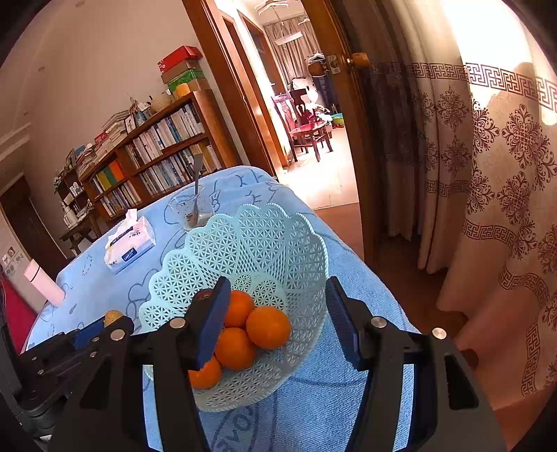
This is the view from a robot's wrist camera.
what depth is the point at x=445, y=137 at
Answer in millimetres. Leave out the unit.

458

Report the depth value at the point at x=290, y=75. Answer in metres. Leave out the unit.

3.983

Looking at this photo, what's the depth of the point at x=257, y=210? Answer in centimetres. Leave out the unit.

23.8

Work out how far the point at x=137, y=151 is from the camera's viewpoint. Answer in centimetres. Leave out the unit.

128.1

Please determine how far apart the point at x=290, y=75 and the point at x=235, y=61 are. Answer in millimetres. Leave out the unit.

3815

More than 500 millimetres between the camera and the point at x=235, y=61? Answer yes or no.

yes

